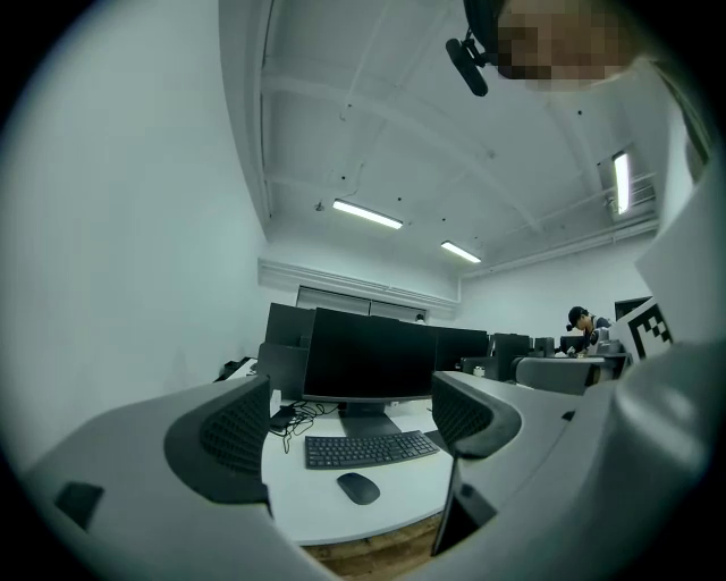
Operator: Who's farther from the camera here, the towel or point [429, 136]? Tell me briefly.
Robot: I don't see the towel anywhere in the frame.
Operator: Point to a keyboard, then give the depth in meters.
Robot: [370, 448], 0.41 metres
